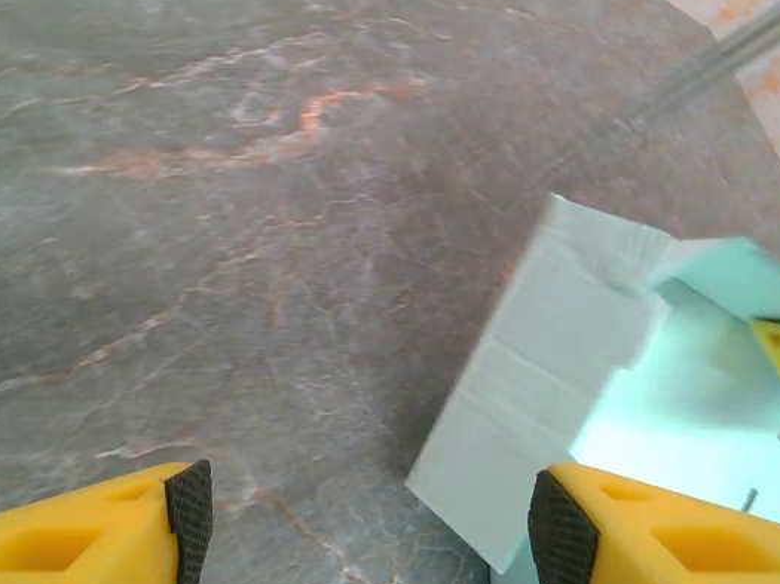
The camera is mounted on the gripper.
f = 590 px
The pale mint-green thin-card paper box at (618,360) is located 83 millimetres from the end effector's fingertips.
